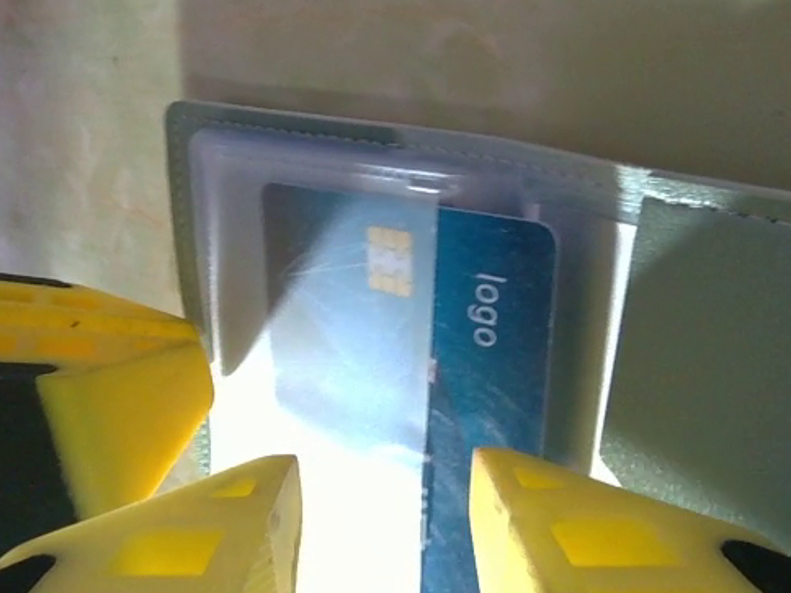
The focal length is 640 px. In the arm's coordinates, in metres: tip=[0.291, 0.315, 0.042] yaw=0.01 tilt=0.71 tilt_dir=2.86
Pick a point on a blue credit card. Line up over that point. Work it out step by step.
Blue credit card: pixel (494, 268)
Where the gripper would land: (441, 438)
Error right in the image ≈ 0.008 m
Error up in the image ≈ 0.031 m
Image right, in the arm's axes = (cos(yaw), sin(yaw)) = (cos(0.01), sin(0.01)) = (1.000, 0.010)
Image up, in the arm's axes = (-sin(yaw), cos(yaw)) = (-0.010, 1.000)
Move = error right × image right + error up × image up = 0.008 × (1.000, 0.010) + 0.031 × (-0.010, 1.000) = (0.008, 0.031) m
Goal = tip + move = (0.291, 0.315) + (0.008, 0.031) = (0.299, 0.346) m
Length of the move = √(0.008² + 0.031²) = 0.032 m
Lined up before moving (within 0.02 m)? 0.032 ≥ 0.02, so no
